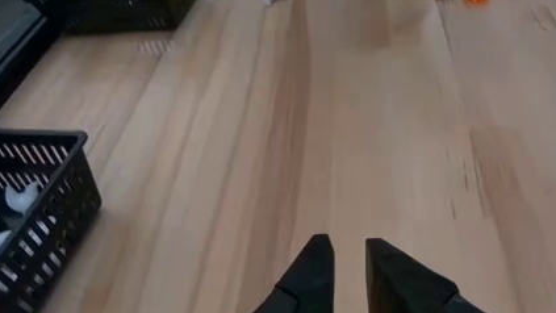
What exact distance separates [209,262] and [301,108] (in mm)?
136

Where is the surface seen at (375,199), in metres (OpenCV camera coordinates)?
(0.059, 0.026, 0.251)

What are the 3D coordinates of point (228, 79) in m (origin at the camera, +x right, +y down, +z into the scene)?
(-0.040, -0.064, 0.369)

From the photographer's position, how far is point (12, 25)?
2.637m

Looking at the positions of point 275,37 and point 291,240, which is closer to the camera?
point 291,240

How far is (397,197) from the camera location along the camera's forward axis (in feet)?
0.814

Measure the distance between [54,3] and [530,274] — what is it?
47.0cm

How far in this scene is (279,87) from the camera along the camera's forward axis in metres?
0.347

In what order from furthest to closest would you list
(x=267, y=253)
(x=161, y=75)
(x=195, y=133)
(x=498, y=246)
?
(x=161, y=75) > (x=195, y=133) > (x=267, y=253) > (x=498, y=246)

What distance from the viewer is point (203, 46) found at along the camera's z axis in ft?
1.355

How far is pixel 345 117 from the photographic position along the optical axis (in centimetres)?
30.7

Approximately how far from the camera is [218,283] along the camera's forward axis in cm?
23.5

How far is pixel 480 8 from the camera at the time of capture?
37.0 centimetres

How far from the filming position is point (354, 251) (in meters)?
0.230

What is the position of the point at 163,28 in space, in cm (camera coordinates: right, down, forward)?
(-11.1, -12.6, 44.7)

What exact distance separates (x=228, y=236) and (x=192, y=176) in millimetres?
60

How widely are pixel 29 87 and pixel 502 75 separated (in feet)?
1.343

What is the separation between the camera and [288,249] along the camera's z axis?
0.241 meters

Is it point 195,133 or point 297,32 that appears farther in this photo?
point 297,32

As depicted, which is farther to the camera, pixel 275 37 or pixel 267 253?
pixel 275 37

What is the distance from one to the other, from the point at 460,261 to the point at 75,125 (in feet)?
1.018

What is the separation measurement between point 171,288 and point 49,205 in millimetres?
80

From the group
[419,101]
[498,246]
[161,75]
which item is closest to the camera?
[498,246]
